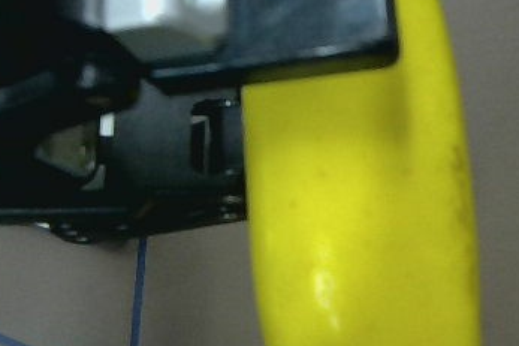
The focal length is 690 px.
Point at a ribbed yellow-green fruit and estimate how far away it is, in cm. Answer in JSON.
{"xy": [358, 156], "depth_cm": 11.3}
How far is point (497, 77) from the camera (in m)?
0.377
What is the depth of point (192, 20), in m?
0.103
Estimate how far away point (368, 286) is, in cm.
11.0
